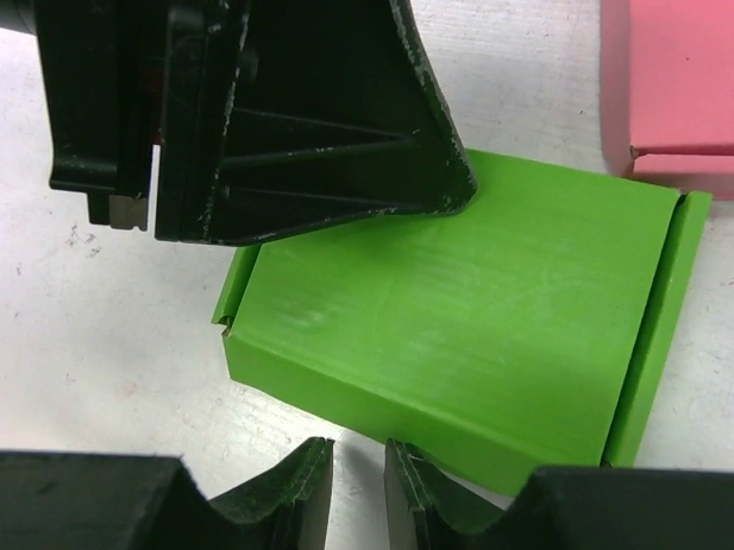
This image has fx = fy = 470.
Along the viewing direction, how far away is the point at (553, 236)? Looks like 13.1 centimetres.
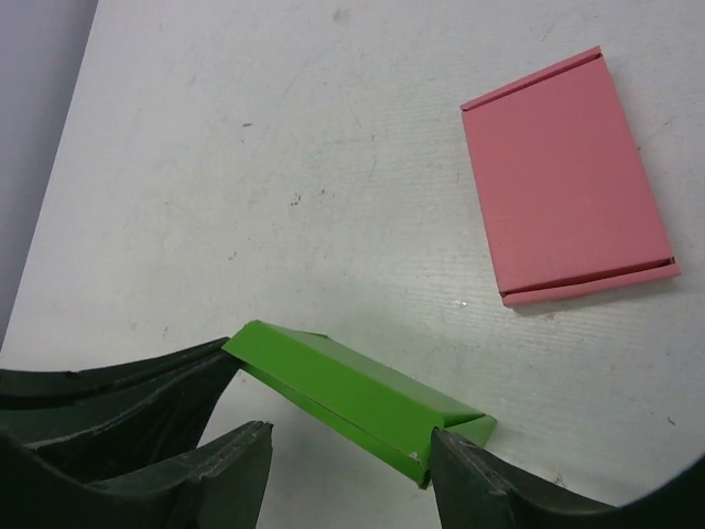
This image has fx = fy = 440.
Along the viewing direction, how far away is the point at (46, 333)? Looks like 51.0 centimetres.
